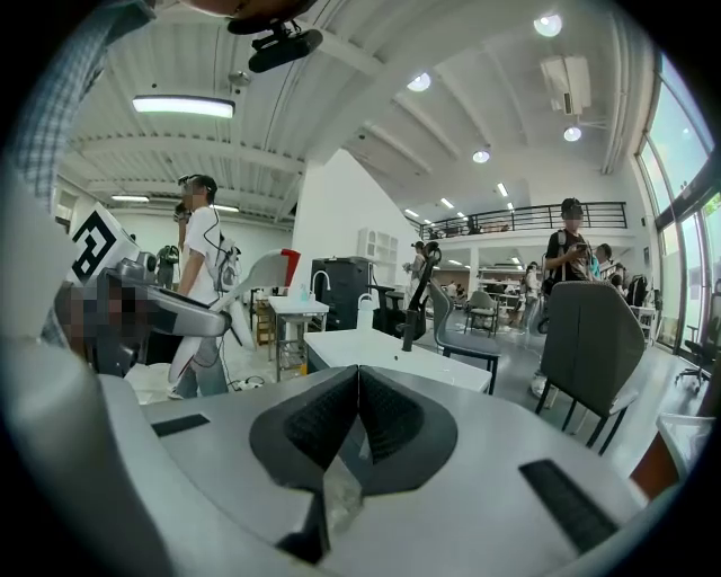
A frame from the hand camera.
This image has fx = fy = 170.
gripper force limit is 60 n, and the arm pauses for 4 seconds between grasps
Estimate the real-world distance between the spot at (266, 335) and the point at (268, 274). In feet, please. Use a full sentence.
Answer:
In the real scene, the spot at (266, 335) and the point at (268, 274) are separated by 8.8 feet, point to point.
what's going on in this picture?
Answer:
a fisheye view past a black-padded gripper shows a bright, high-ceilinged workspace with a few people, chairs, white tables and big windows.
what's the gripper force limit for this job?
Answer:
the gripper force limit is 60 n.
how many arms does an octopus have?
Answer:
eight
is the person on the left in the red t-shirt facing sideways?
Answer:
the t-shirt is white, not red
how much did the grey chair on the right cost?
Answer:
can't tell from the photo
